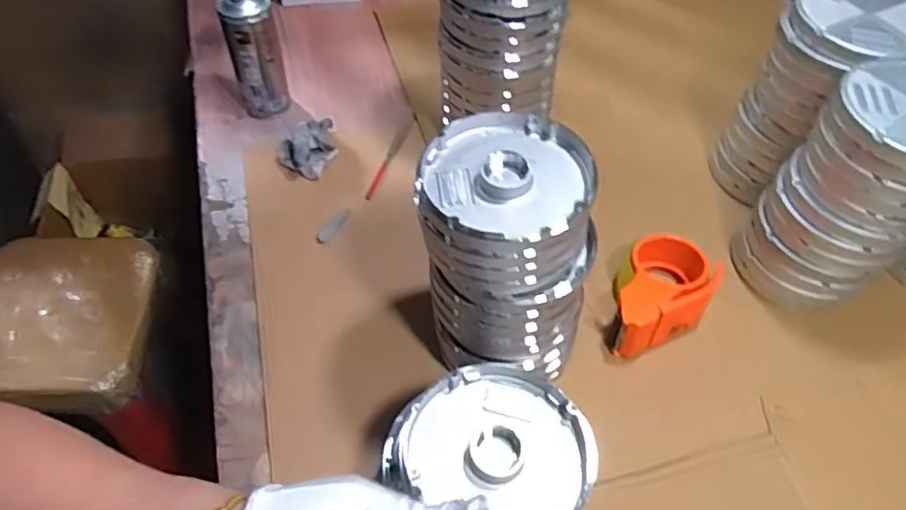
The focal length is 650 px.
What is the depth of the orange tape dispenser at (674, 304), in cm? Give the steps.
Edges: (655, 233), (654, 347)
Physical size ≈ 11.9 cm
Size in the image = √((655 − 654)² + (347 − 233)²) = 114 px
Depth = focal length × physical size / size in the image = 650 × 11.9 / 114 = 67.9 cm
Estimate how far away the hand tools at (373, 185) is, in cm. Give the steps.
Edges: (415, 121), (318, 243)
Physical size ≈ 19.3 cm
Size in the image = √((415 − 318)² + (243 − 121)²) = 156 px
Depth = focal length × physical size / size in the image = 650 × 19.3 / 156 = 80.4 cm
